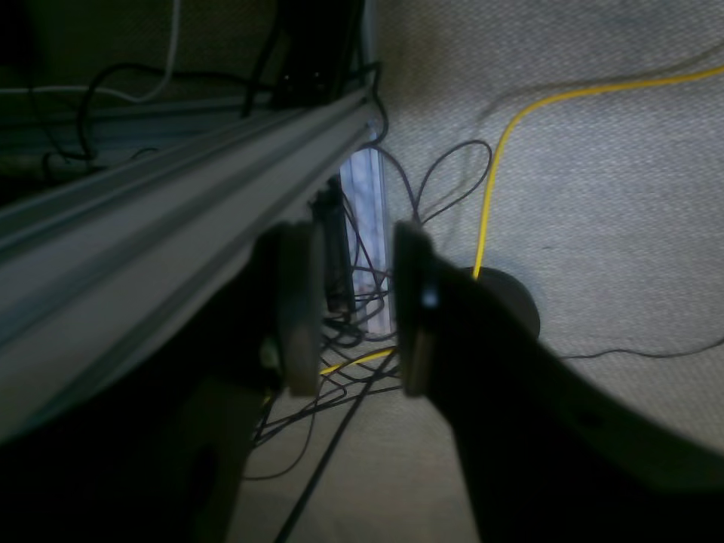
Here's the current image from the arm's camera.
Query: Quick one: pixel 659,320 or pixel 331,86, which is farther out from the camera?
Result: From the camera's viewpoint, the farther of pixel 331,86 and pixel 659,320 is pixel 659,320.
Query: What's the camera's distance to pixel 13,77? Use centimetres.
Result: The camera is separated from pixel 13,77 by 67 centimetres.
Query: how far away is pixel 659,320 from pixel 111,99
Use centimetres.
Result: The 3D distance between pixel 111,99 and pixel 659,320 comes to 96 centimetres.
Query: i need the depth for pixel 352,494
Use centimetres.
Result: Measured from the camera, pixel 352,494 is 106 centimetres away.
Query: What depth would a depth sensor at the camera report for pixel 111,99? Use centimetres.
Result: Pixel 111,99 is at a depth of 66 centimetres.
